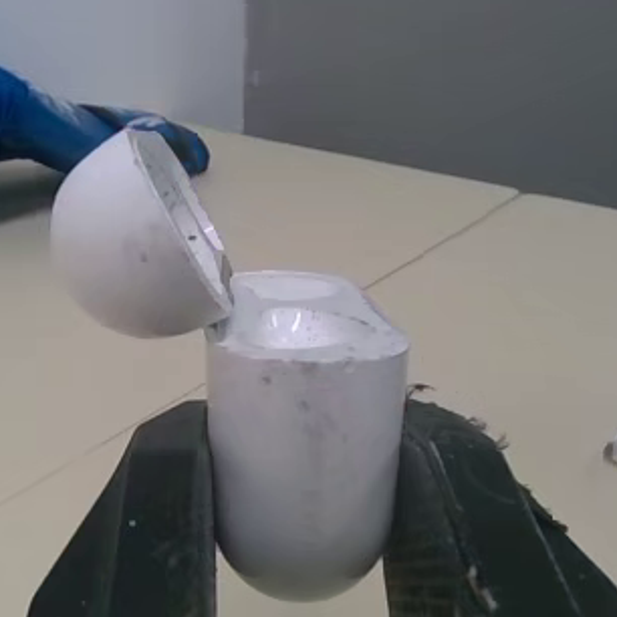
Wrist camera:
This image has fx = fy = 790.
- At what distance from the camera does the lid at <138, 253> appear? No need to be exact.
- 7 cm.
